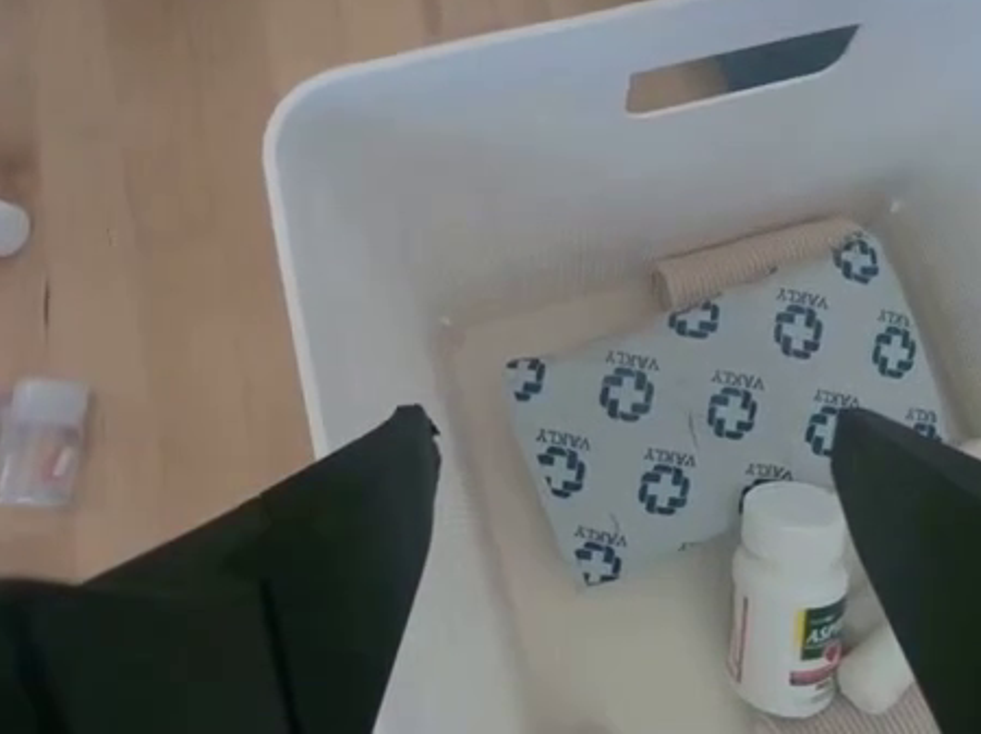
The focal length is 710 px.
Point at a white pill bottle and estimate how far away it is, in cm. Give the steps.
Pixel: (785, 600)
Opposite edges: (733, 597), (847, 602)
Span in the image = √((847 − 733)² + (602 − 597)²) = 114 px
Physical span ≈ 4.7 cm
Distance = focal length × physical span / span in the image = 710 × 4.7 / 114 = 29.3 cm
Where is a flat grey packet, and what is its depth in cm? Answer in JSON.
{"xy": [722, 421], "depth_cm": 32.6}
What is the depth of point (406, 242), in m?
0.286
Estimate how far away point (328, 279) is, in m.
0.200
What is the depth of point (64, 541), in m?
0.357
